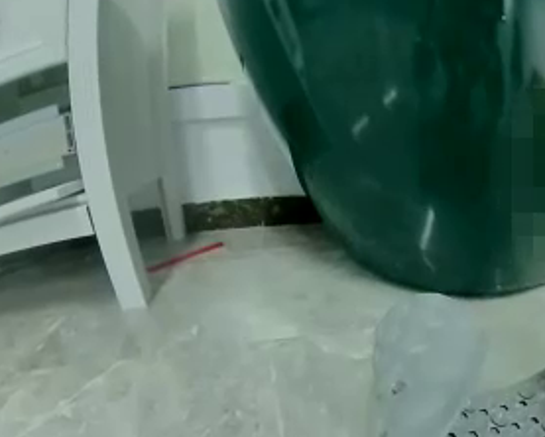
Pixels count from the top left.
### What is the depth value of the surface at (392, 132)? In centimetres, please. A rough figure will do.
41 centimetres from the camera.

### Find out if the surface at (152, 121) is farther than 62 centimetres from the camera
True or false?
true

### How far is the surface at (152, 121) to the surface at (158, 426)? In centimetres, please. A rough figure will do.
Around 78 centimetres.

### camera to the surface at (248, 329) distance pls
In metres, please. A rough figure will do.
Looks like 0.45 metres.

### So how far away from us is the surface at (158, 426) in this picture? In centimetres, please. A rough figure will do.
I'd estimate 29 centimetres.

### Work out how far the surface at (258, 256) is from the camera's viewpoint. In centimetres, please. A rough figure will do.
Estimated at 76 centimetres.

